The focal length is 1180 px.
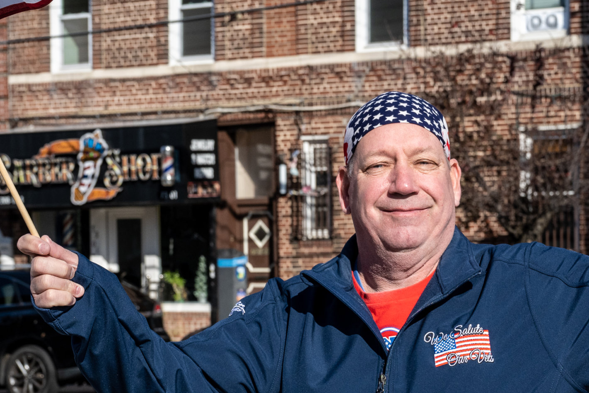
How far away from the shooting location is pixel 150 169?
69.3ft

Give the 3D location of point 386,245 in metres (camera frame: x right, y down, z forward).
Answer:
(0.23, 0.12, 2.98)

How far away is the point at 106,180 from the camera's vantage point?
21.6 metres

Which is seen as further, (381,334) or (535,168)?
(535,168)

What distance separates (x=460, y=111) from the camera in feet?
53.8

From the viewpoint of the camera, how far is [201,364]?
300cm

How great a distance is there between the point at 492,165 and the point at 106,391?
44.2 ft

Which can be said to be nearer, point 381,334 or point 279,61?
point 381,334

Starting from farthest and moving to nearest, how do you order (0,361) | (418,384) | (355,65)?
1. (355,65)
2. (0,361)
3. (418,384)

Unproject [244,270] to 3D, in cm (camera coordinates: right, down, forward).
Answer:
(-84, 124, 1989)

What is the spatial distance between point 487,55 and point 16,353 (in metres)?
8.31

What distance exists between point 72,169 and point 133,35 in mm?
2713

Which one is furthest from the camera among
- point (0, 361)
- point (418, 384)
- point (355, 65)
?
point (355, 65)

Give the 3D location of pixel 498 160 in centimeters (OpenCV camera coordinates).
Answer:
(276, -49, 1587)

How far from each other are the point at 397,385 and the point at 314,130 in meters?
17.8

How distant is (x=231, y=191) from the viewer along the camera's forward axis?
21249 millimetres

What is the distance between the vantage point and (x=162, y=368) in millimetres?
2904

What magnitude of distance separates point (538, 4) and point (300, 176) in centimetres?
496

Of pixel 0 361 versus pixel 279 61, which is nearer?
pixel 0 361

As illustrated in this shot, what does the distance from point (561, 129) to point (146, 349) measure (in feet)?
52.1

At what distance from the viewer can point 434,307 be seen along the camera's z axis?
2841 mm

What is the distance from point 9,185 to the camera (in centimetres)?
297

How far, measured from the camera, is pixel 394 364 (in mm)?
2792
